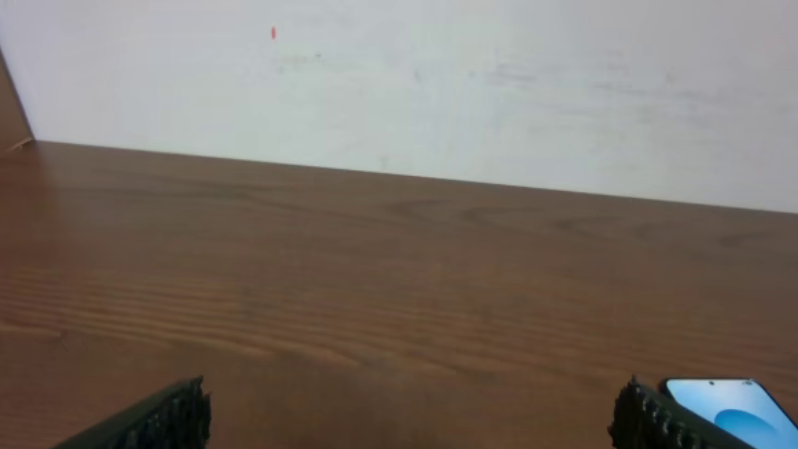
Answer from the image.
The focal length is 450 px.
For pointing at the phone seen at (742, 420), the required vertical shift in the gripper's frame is down.
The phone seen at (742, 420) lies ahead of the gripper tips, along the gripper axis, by 14 cm.
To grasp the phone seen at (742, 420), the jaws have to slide right.
